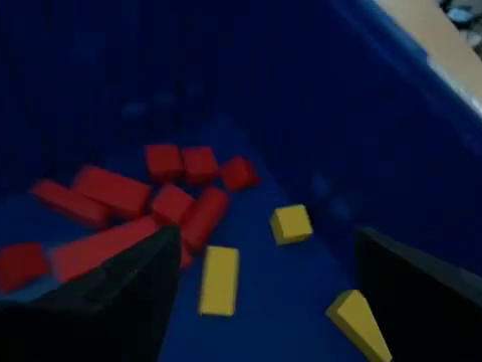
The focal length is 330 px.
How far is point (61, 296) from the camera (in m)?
0.061
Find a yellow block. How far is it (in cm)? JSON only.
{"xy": [219, 269], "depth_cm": 29.5}
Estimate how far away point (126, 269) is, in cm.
7.2
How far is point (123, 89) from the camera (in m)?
0.267
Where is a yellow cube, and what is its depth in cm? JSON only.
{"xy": [290, 220], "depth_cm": 31.9}
